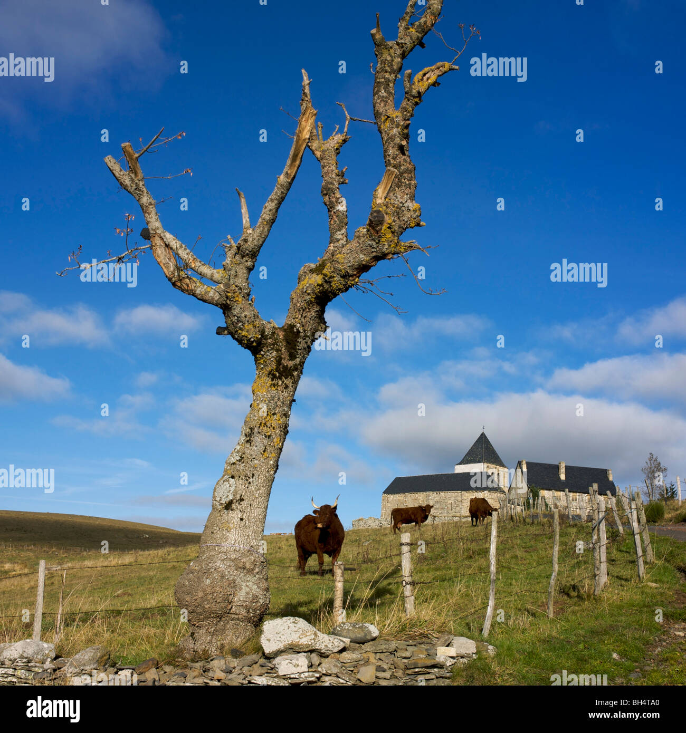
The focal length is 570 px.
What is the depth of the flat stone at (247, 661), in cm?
643.8
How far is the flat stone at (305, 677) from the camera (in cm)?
598.8
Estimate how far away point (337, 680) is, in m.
6.039
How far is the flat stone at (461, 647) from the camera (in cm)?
690.2
